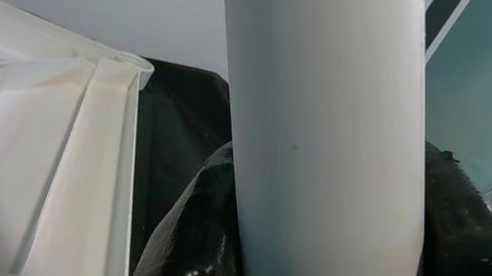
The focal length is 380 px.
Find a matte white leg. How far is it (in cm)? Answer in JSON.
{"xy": [326, 123], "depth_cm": 5.5}
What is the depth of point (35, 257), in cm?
20.0
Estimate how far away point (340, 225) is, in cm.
5.6
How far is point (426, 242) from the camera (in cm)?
6.0
